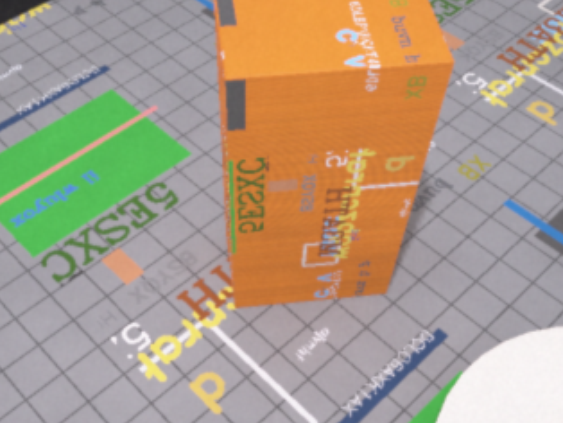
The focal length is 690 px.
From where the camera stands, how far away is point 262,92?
28.3 centimetres

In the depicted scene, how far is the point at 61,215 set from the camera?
446mm

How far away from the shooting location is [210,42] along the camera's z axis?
566 mm

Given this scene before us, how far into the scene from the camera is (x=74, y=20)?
22.80 inches

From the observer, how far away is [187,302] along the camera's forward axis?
1.335 feet

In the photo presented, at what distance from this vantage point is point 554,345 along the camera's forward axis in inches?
14.91

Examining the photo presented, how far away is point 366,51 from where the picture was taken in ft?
0.943

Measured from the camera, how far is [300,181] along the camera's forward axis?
327 millimetres
